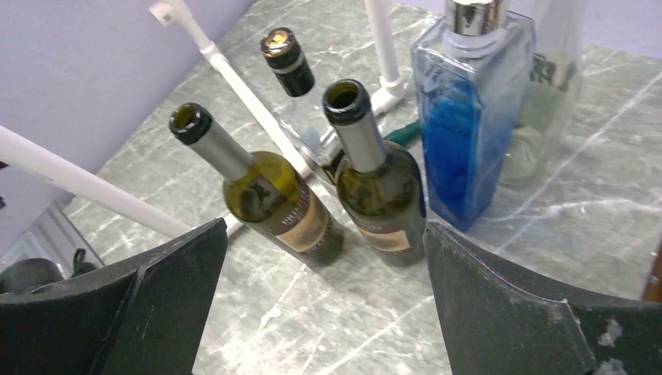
Is the blue bottle near x=472, y=54 on the left or right of the gripper as seen in the photo?
[1] right
[2] left
-> 1
Is the green wine bottle near x=272, y=201 less than 30 cm from where the fingers end?
[1] Yes
[2] No
-> 1
Along the gripper's pointing direction, how far is the fingertip plane from the blue bottle near x=472, y=54?
[1] 3 cm
[2] 7 cm
[3] 4 cm
[4] 11 cm
-> 4
